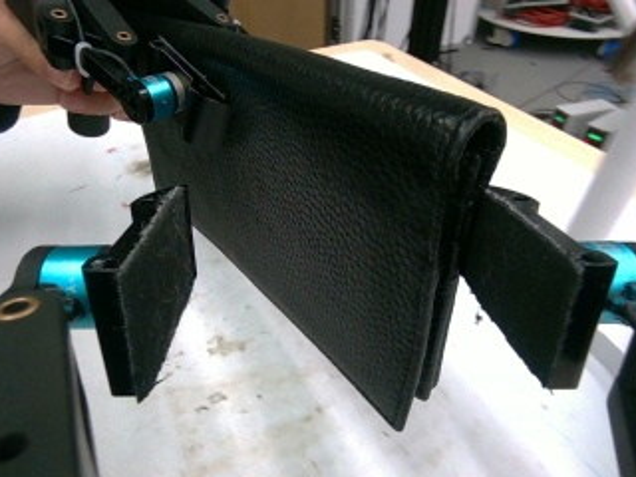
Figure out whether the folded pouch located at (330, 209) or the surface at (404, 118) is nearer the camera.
the surface at (404, 118)
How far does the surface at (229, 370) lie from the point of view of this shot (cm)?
22.6cm
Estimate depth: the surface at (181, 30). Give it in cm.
16.8cm
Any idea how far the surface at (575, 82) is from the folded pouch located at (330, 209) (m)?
2.532m
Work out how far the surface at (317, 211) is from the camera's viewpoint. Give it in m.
0.126m
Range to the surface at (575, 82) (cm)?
218.1cm
